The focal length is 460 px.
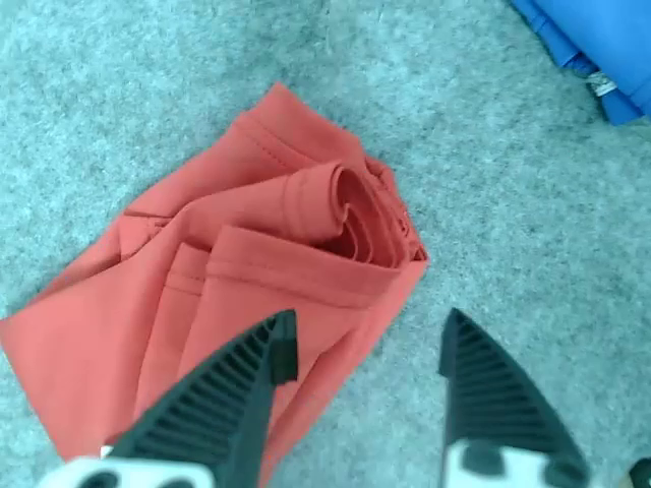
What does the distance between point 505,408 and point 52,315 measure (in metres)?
0.180

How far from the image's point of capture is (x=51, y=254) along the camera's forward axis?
20.6 cm

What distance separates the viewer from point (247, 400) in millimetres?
97

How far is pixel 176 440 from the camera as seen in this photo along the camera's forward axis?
0.274ft

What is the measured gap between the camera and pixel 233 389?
0.321 feet

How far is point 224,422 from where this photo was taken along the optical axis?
90 mm

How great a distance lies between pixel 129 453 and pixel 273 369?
4.3 centimetres

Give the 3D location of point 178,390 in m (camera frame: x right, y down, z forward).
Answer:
(-0.028, 0.031, 0.095)

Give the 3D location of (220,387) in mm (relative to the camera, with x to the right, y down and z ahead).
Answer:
(-20, 31, 98)

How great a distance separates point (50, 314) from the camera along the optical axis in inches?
7.63

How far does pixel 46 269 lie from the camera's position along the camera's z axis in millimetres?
206

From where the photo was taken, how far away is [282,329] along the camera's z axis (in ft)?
0.397

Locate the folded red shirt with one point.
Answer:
[203,305]

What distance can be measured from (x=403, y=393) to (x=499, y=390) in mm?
131
